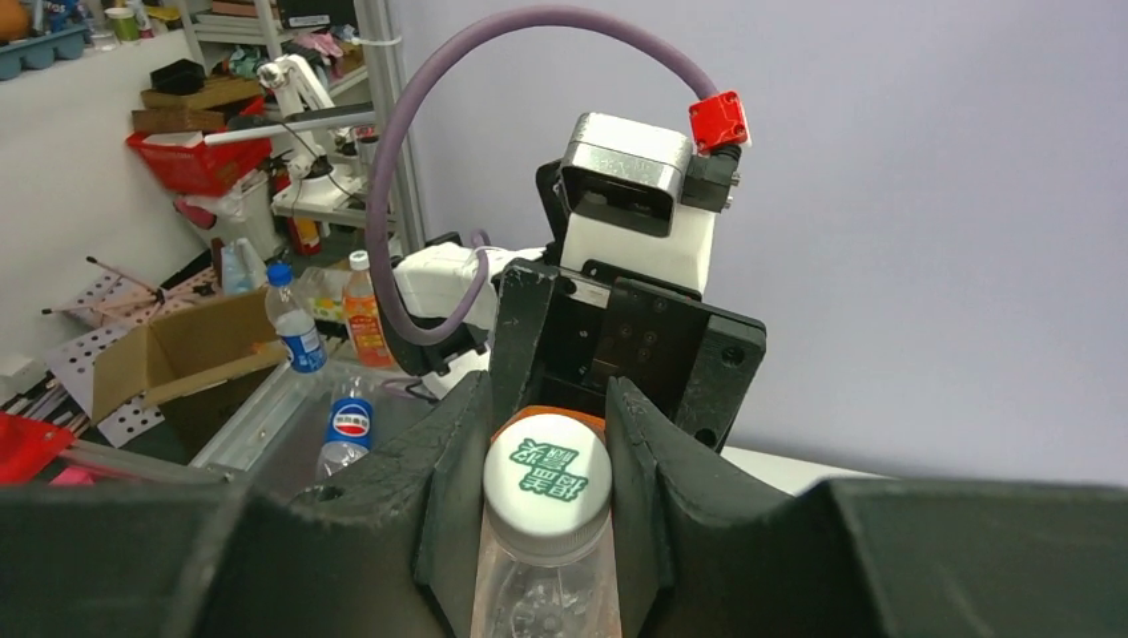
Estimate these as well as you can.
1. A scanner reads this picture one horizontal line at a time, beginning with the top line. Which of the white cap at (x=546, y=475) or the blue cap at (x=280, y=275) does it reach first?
the blue cap
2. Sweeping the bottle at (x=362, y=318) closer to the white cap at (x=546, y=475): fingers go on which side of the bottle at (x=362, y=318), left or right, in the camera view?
left
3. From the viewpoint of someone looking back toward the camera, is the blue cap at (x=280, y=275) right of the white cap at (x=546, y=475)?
yes
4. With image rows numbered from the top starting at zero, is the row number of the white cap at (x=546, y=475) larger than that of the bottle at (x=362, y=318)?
yes
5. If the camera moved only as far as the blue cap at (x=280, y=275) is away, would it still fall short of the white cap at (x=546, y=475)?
no
